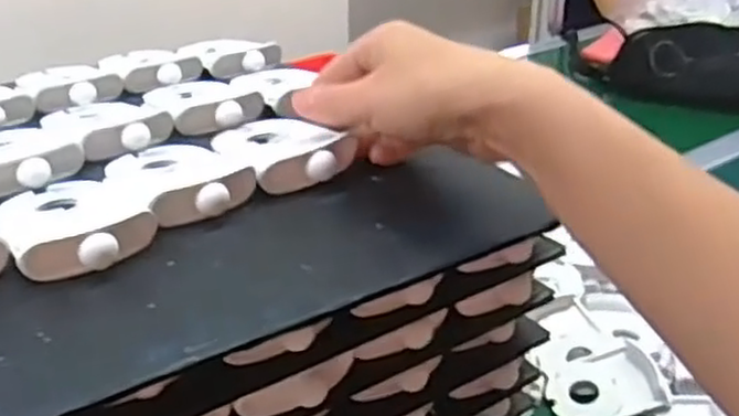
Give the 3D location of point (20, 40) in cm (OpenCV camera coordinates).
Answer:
(-63.6, -30.5, 138.6)

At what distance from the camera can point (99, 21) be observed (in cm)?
144.6

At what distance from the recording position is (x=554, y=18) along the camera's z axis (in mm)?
1434

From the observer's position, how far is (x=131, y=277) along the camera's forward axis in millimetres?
326

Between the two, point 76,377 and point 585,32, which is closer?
point 76,377

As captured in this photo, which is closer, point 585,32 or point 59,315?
point 59,315

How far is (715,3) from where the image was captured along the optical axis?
4.317 feet

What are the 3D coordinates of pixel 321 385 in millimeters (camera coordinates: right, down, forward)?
(-20, 74, 331)

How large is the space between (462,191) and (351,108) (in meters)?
0.069

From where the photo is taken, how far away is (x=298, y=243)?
35.0cm

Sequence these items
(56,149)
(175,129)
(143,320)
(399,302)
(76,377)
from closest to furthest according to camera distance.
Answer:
(76,377) < (143,320) < (399,302) < (56,149) < (175,129)

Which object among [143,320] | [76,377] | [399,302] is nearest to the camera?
[76,377]

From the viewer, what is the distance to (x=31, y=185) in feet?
1.240

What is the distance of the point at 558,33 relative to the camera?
1.446m

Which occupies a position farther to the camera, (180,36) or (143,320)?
(180,36)

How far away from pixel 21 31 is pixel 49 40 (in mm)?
49

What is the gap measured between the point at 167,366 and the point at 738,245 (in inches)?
7.87

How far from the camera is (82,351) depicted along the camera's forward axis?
27.9cm

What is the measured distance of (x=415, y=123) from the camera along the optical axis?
350 mm

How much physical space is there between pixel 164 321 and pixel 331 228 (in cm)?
9.4

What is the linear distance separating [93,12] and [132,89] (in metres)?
1.034

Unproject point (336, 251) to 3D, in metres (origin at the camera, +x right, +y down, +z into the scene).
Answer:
(-0.014, 0.019, 0.346)

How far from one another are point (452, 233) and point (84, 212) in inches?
6.49
